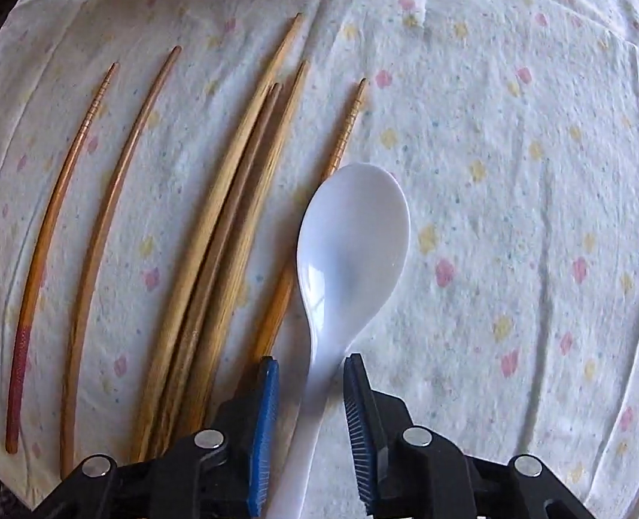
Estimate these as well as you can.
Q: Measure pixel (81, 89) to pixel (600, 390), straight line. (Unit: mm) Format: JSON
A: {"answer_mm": 301}
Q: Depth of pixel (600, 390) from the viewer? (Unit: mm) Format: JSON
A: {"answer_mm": 116}
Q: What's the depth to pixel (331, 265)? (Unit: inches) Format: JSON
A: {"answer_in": 5.0}
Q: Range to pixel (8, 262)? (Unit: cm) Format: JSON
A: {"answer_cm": 15.3}
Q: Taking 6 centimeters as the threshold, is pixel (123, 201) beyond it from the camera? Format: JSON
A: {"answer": true}
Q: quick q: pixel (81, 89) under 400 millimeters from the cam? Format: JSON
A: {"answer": true}
